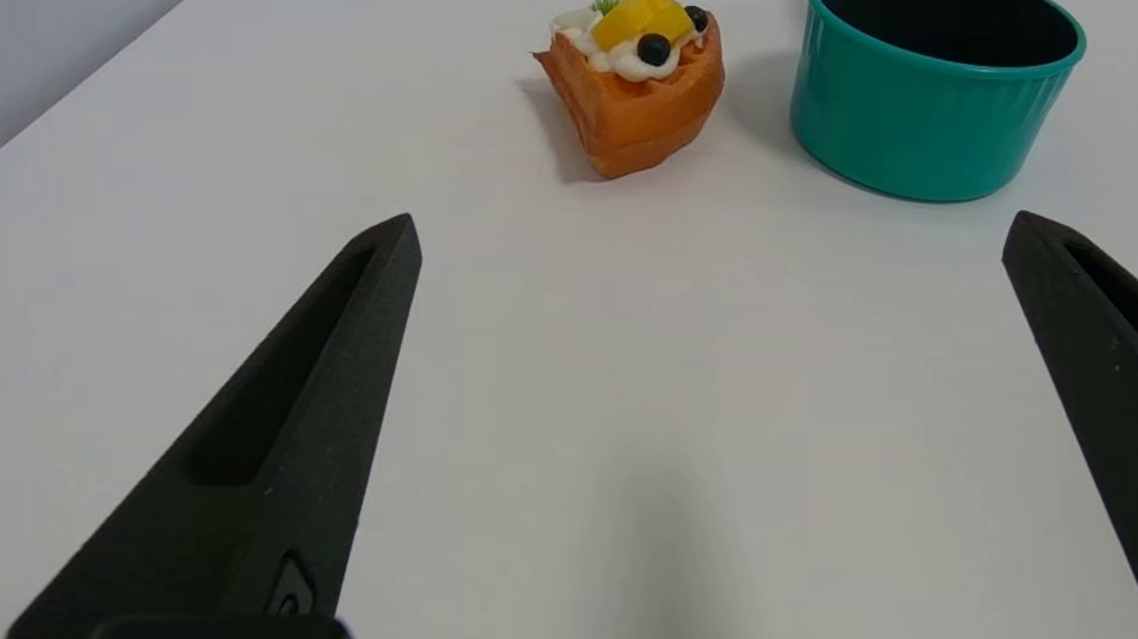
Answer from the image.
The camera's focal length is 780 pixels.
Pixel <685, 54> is 4.0 cm above the tabletop.
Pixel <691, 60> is 3.9 cm above the tabletop.
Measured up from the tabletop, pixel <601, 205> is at 0.0 cm.
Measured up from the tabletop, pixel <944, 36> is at 3.3 cm.
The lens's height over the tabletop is 18.3 cm.
